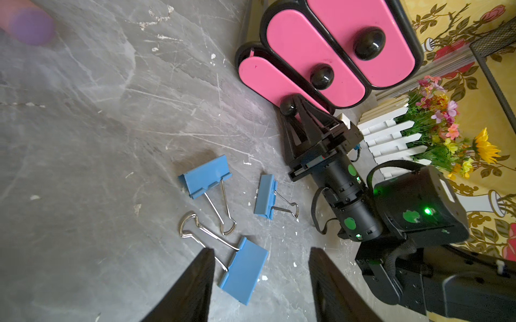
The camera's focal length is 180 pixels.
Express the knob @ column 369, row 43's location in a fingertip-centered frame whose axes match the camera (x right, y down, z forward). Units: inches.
4.5, -6.3, 3.6
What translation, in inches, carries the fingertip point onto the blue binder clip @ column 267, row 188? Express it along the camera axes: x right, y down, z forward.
0.5, -0.4, 5.5
